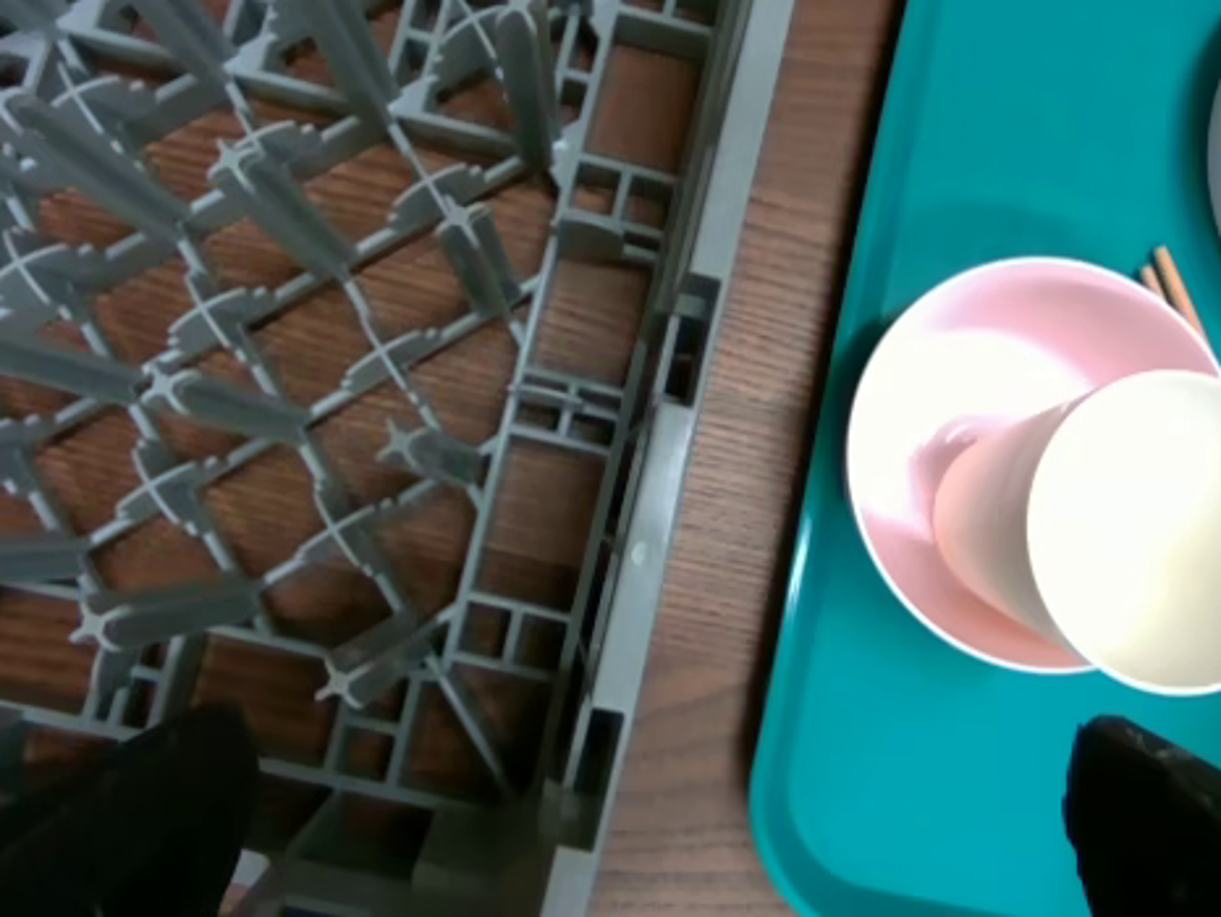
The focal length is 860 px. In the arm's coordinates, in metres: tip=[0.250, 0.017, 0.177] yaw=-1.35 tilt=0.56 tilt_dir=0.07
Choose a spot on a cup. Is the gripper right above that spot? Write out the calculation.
Cup: at (1130, 509)
Where the gripper would land: (623, 648)
Error right in the image ≈ 0.129 m
Error up in the image ≈ 0.031 m
Image right, in the arm's axes = (cos(yaw), sin(yaw)) = (cos(-1.35), sin(-1.35)) = (0.219, -0.976)
Image up, in the arm's axes = (-sin(yaw), cos(yaw)) = (0.976, 0.219)
Move = error right × image right + error up × image up = 0.129 × (0.219, -0.976) + 0.031 × (0.976, 0.219) = (0.059, -0.119) m
Goal = tip + move = (0.250, 0.017) + (0.059, -0.119) = (0.309, -0.102) m
Length of the move = √(0.059² + (-0.119)²) = 0.133 m
Lined up (within 0.02 m)? 0.133 ≥ 0.02, so no
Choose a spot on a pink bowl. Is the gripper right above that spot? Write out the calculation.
Pink bowl: at (1033, 328)
Where the gripper would land: (623, 648)
Error right in the image ≈ 0.133 m
Error up in the image ≈ 0.090 m
Image right, in the arm's axes = (cos(yaw), sin(yaw)) = (cos(-1.35), sin(-1.35)) = (0.219, -0.976)
Image up, in the arm's axes = (-sin(yaw), cos(yaw)) = (0.976, 0.219)
Move = error right × image right + error up × image up = 0.133 × (0.219, -0.976) + 0.090 × (0.976, 0.219) = (0.117, -0.110) m
Goal = tip + move = (0.250, 0.017) + (0.117, -0.110) = (0.367, -0.093) m
Length of the move = √(0.117² + (-0.110)²) = 0.161 m
Lined up (within 0.02 m)? 0.161 ≥ 0.02, so no
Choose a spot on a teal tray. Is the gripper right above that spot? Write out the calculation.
Teal tray: at (1038, 158)
Where the gripper would land: (623, 648)
Error right in the image ≈ 0.150 m
Error up in the image ≈ 0.158 m
Image right, in the arm's axes = (cos(yaw), sin(yaw)) = (cos(-1.35), sin(-1.35)) = (0.219, -0.976)
Image up, in the arm's axes = (-sin(yaw), cos(yaw)) = (0.976, 0.219)
Move = error right × image right + error up × image up = 0.150 × (0.219, -0.976) + 0.158 × (0.976, 0.219) = (0.187, -0.112) m
Goal = tip + move = (0.250, 0.017) + (0.187, -0.112) = (0.437, -0.095) m
Length of the move = √(0.187² + (-0.112)²) = 0.218 m
Lined up (within 0.02 m)? 0.218 ≥ 0.02, so no
